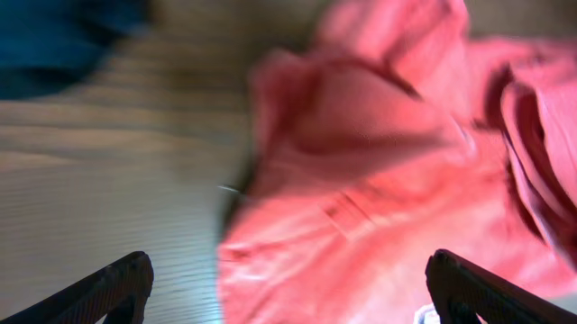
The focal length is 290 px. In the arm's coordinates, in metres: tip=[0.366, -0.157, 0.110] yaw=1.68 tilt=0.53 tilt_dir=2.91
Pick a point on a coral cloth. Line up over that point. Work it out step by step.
Coral cloth: pixel (416, 124)
Spot straight below the gripper: (261, 221)
Error right in the image ≈ 0.107 m
Error up in the image ≈ 0.065 m
Image right, in the arm's axes = (cos(yaw), sin(yaw)) = (cos(1.68), sin(1.68)) = (-0.109, 0.994)
Image up, in the arm's axes = (-sin(yaw), cos(yaw)) = (-0.994, -0.109)
Move = error right * image right + error up * image up = 0.107 * (-0.109, 0.994) + 0.065 * (-0.994, -0.109) = (-0.076, 0.099) m
Target = tip + move = (0.366, -0.157) + (-0.076, 0.099) = (0.290, -0.058) m
Length of the move = sqrt((-0.076)^2 + 0.099^2) = 0.125 m
Lined up already (within 0.02 m)? 0.125 >= 0.02, so no
